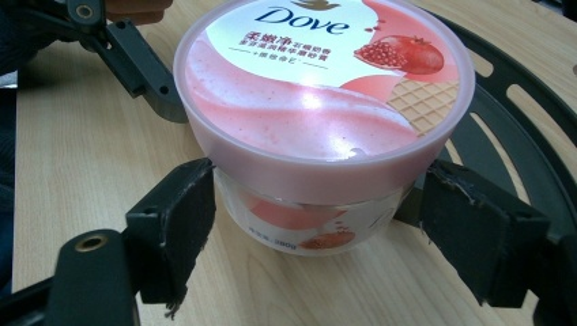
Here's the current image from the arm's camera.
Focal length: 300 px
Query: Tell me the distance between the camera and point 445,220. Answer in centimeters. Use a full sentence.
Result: The camera sees point 445,220 at a depth of 8 cm.
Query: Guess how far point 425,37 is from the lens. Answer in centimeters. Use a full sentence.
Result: From the look of it, point 425,37 is 9 cm from the camera.
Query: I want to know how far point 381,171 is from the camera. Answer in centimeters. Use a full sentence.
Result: The distance between the lens and point 381,171 is 7 cm.
